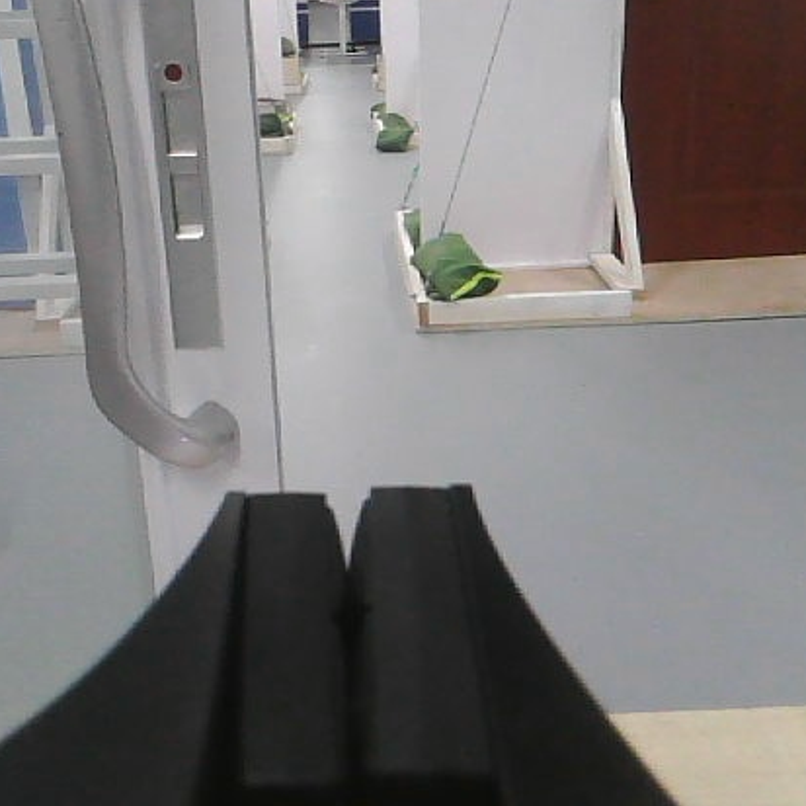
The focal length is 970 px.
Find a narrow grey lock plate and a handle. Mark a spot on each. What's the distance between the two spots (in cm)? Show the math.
Narrow grey lock plate: at (168, 20), depth ≈ 47.6 cm
Handle: at (200, 440), depth ≈ 50.7 cm
Gap in the image plane ≈ 21.0 cm
Depth gap = 50.7 − 47.6 = 3.1 cm
Straight-line distance = √(gap in the image plane² + depth gap²) = √(21.0² + 3.1²) = 21.2 cm
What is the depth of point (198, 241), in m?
0.509
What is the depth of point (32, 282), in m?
0.522
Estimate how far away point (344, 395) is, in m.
2.370
